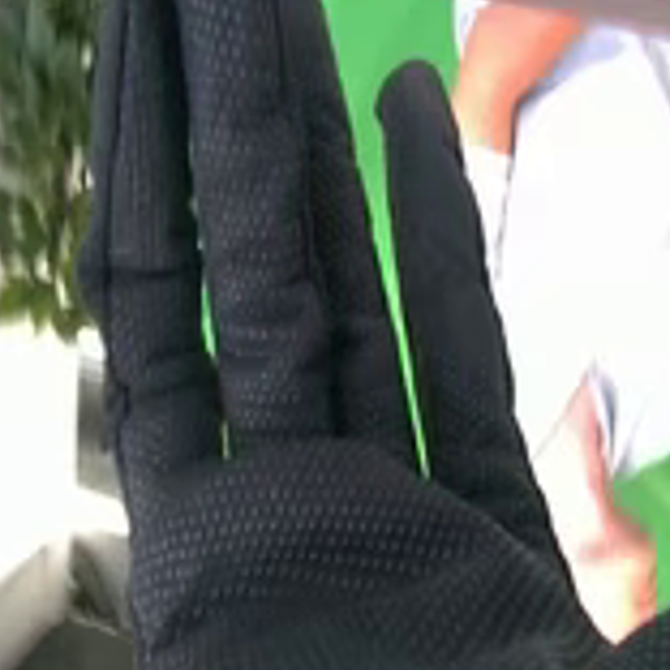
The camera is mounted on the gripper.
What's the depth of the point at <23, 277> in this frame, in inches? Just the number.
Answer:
69.9
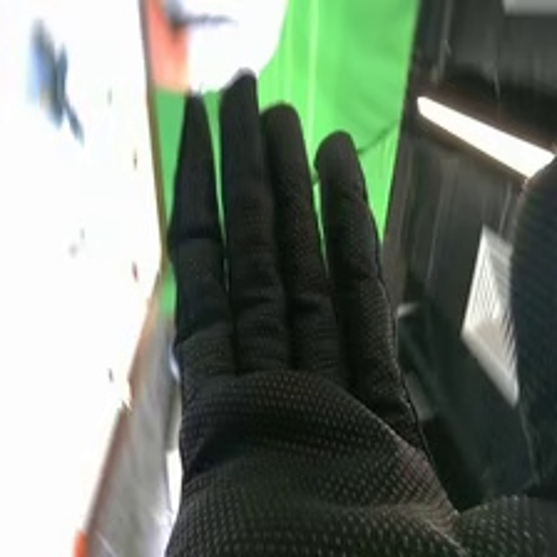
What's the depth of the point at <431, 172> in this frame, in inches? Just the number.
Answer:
99.2
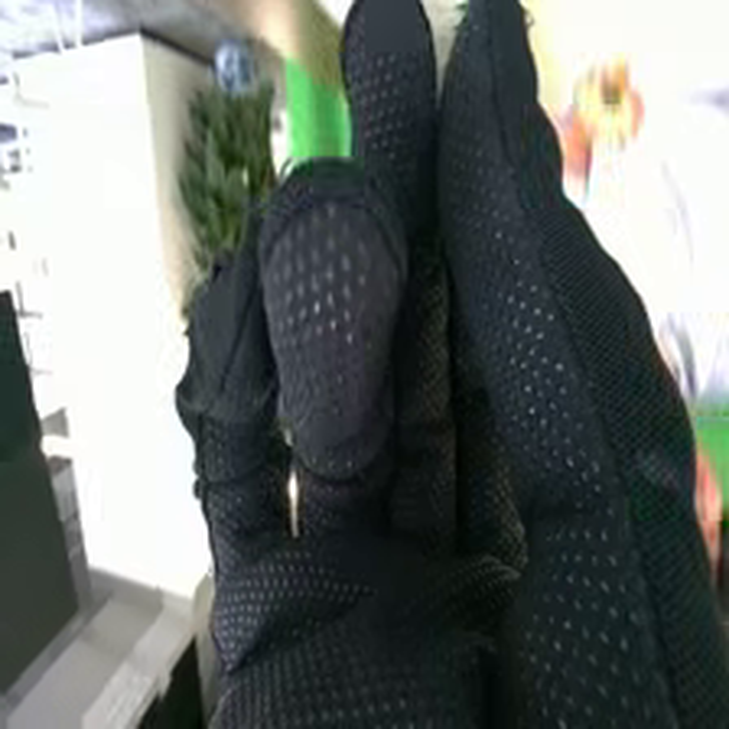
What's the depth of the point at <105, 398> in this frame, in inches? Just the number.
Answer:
70.2
